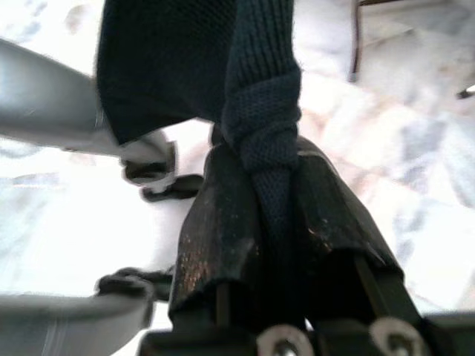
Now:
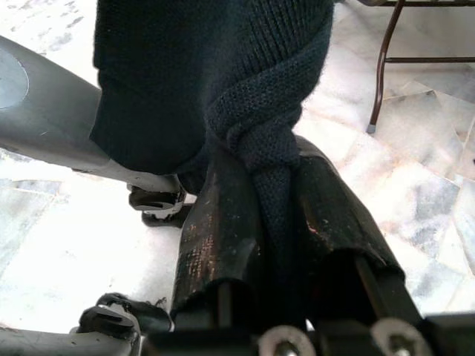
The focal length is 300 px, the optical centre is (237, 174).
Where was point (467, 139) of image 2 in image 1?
[450, 74]
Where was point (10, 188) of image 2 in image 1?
[10, 186]
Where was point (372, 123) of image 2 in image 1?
[353, 71]
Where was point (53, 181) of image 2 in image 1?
[50, 173]
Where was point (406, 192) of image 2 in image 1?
[393, 135]
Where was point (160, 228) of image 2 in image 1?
[160, 203]
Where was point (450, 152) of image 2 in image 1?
[434, 89]
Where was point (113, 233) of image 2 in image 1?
[116, 213]
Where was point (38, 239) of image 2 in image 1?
[46, 229]
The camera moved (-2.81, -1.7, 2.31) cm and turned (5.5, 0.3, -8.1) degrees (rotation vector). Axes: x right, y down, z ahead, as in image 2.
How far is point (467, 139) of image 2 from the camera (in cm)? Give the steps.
Same point in image 1: (450, 74)
Lens distortion: small
Corrected for the turn = (450, 74) rotated by (-5.5, -0.3, 8.1) degrees = (453, 135)
Disparity in x = 453 - 467 = -14 px
Pixels from centre = 453 - 237 = 216 px
Depth = (focal length * move right - pixels from centre * move ahead) / disparity = (300 * (-2.81) - 216 * 2.31) / (-14) = (-843 - 498.96) / (-14) = -1341.96 / (-14) = 95.9 cm
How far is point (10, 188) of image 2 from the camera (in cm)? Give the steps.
Same point in image 1: (10, 186)
Lens distortion: small
Corrected for the turn = (10, 186) rotated by (-5.5, -0.3, 8.1) degrees = (5, 182)
Disparity in y = 182 - 188 = -6 px, too small to triangulate
Depth ~ 83.5 cm
